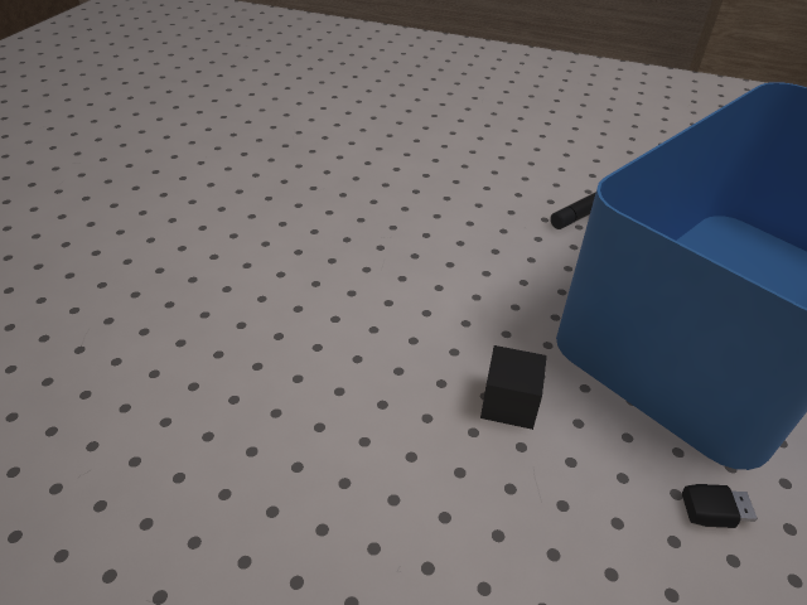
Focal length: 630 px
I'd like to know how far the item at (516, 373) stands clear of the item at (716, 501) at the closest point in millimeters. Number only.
77
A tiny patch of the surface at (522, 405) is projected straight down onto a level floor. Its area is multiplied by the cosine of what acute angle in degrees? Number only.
90
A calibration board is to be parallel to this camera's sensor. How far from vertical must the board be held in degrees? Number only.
43
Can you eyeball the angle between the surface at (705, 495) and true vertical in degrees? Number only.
88
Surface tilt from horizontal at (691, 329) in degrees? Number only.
90
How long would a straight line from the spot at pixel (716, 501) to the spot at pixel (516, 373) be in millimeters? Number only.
110
